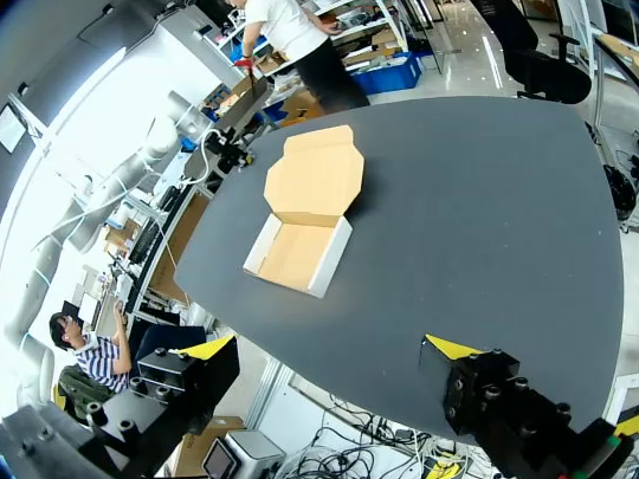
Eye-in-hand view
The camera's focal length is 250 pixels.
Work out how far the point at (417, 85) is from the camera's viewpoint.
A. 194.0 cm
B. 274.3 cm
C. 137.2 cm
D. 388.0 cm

A.

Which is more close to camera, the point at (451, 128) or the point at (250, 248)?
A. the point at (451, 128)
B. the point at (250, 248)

A.

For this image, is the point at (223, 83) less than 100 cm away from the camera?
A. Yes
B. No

B.

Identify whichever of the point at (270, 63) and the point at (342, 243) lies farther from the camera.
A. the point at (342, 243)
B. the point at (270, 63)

B.

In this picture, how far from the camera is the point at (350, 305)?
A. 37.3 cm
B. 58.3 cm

A.

